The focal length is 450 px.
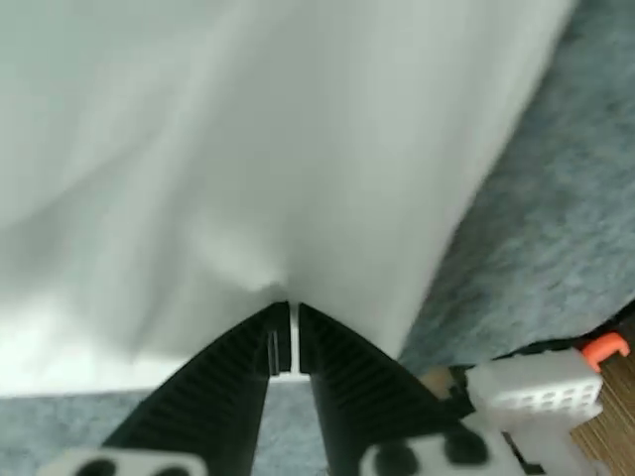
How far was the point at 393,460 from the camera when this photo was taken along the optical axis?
0.239ft

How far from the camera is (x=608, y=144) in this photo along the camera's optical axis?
0.117 meters

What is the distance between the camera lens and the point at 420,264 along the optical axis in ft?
0.423

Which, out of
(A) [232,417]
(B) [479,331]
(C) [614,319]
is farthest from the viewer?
(C) [614,319]

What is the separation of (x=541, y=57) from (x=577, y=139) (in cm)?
3.0

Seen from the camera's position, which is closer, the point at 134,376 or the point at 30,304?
the point at 30,304

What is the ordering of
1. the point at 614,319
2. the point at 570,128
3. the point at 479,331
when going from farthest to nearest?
1. the point at 614,319
2. the point at 479,331
3. the point at 570,128

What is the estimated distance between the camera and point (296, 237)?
0.359 feet

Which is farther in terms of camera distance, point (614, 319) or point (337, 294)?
point (614, 319)

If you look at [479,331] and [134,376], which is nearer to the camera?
[134,376]

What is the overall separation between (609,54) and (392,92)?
0.167 ft

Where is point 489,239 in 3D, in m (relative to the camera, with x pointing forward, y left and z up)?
(0.131, -0.051, 0.000)

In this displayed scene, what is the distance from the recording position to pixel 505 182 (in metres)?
0.117

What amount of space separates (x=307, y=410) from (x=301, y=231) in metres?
0.084

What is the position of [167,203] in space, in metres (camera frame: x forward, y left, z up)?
(0.094, 0.031, 0.007)

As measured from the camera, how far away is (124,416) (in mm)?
138

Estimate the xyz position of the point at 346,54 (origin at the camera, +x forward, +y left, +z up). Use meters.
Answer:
(0.083, -0.006, 0.034)

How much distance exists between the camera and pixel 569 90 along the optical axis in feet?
0.336

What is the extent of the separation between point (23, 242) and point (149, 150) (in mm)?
33

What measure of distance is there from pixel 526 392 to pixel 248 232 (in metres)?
0.129

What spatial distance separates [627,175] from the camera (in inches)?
5.01

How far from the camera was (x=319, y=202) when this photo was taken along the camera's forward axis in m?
0.104

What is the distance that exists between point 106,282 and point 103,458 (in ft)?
0.139
